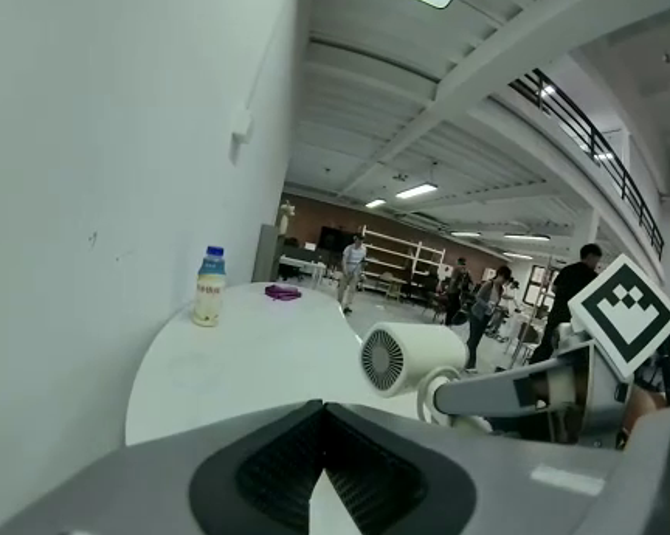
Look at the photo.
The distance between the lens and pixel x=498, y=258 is 513.5 cm.
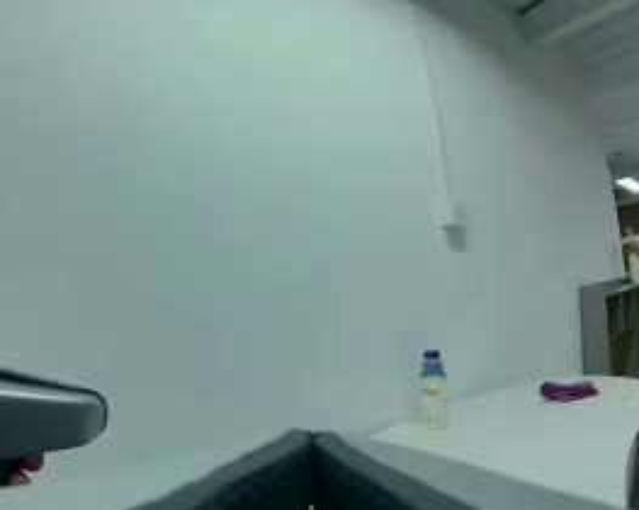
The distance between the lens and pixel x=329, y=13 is 99.7 cm.
